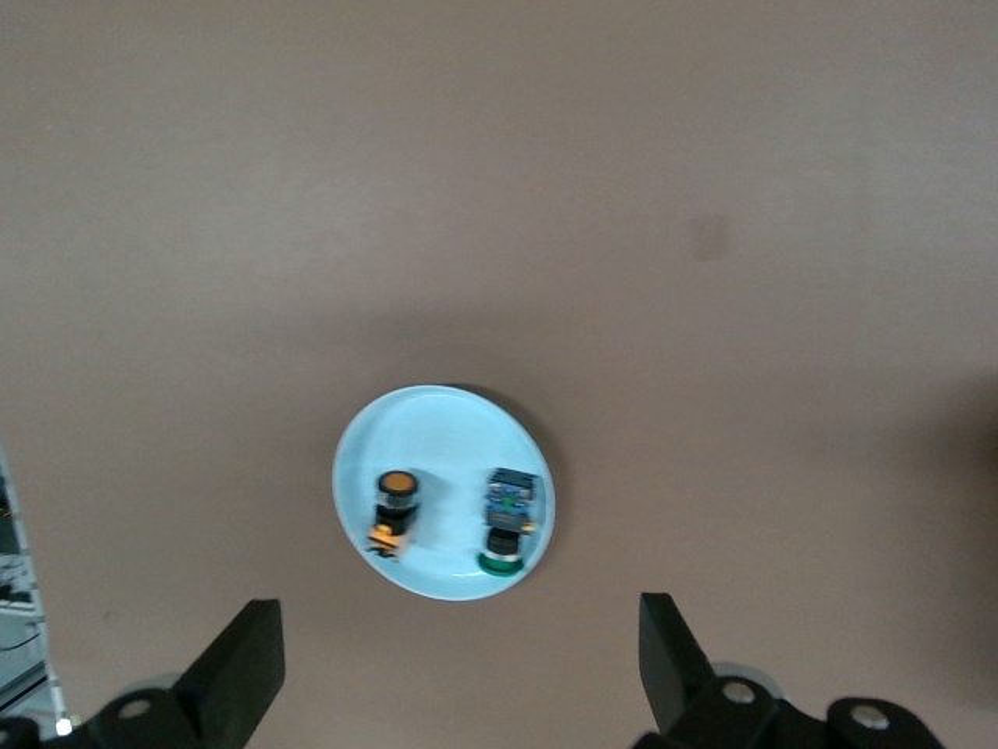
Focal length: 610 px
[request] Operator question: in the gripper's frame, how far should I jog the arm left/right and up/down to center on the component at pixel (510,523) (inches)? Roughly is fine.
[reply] 1in to the right, 3in down
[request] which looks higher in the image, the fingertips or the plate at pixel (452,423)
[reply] the plate at pixel (452,423)
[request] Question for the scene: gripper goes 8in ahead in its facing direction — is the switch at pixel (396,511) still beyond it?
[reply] yes
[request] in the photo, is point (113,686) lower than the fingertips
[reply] yes
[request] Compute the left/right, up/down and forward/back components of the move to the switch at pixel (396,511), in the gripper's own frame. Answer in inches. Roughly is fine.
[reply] 3in to the left, 3in down, 12in forward
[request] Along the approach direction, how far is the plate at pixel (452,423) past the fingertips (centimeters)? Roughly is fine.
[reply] 32cm
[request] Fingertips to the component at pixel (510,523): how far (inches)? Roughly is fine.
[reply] 12in
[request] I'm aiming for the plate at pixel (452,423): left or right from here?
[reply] left
